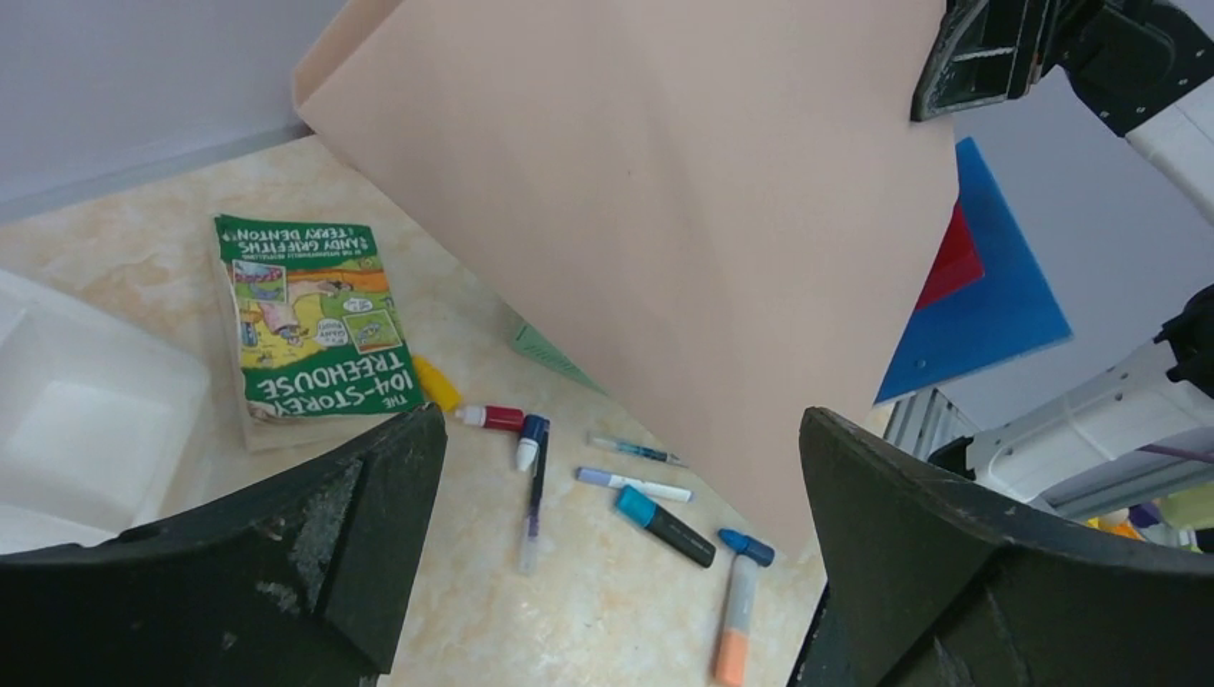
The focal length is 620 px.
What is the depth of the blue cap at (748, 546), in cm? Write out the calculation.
Real span ≈ 5.8 cm
Edge pixels: (718, 531), (771, 559)
Span in pixels = √((771 - 718)² + (559 - 531)²) = 60 px
Distance from the camera = focal length · real span / span in pixels = 620 · 5.8 / 60 = 59.9 cm
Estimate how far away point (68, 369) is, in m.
0.418
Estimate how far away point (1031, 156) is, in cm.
74.2
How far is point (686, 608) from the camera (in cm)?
54.5
